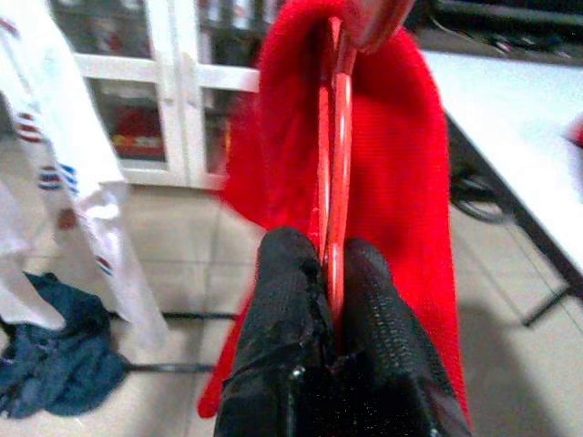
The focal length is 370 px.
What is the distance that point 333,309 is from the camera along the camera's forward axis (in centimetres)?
7.0

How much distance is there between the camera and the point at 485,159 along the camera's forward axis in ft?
1.102

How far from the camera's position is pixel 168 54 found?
0.985 metres

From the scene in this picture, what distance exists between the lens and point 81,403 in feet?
2.549

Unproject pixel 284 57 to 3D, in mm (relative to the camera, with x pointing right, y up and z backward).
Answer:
(-1, 45, -107)

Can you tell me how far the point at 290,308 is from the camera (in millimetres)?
61

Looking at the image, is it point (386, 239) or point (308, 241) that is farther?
point (386, 239)

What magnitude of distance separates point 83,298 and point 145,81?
60.8cm

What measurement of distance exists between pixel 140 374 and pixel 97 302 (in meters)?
0.211

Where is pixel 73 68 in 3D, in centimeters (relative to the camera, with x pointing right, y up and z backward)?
(-21.9, 14.6, -37.0)

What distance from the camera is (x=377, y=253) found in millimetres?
83

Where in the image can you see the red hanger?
[334,137]

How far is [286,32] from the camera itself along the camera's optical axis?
10.0cm

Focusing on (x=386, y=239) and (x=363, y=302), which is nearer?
(x=363, y=302)

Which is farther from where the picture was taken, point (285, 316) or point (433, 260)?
point (433, 260)

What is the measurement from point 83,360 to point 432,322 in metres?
0.908

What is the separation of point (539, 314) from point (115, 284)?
110.2 centimetres

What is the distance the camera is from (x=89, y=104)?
38.7cm
